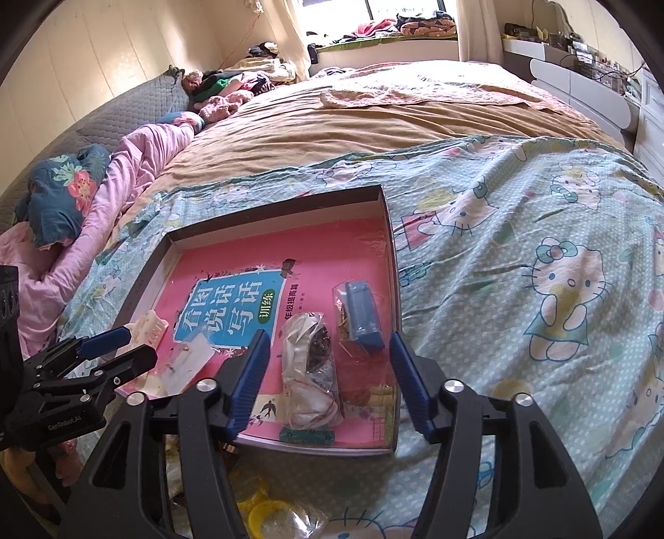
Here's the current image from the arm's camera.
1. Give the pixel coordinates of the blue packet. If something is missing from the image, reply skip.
(363, 313)
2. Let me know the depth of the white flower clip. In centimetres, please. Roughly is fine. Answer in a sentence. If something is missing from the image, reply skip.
skip
